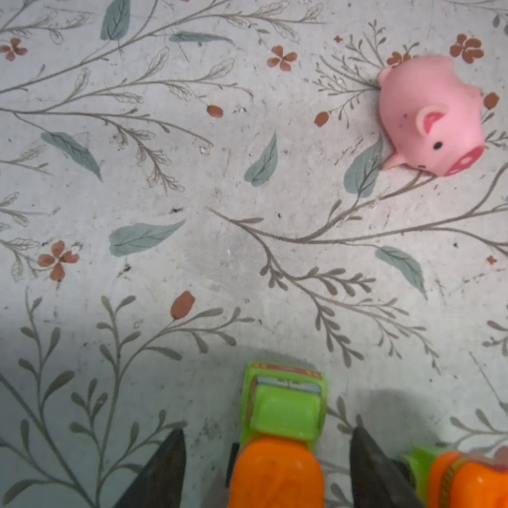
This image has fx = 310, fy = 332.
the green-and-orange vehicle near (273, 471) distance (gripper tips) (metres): 0.015
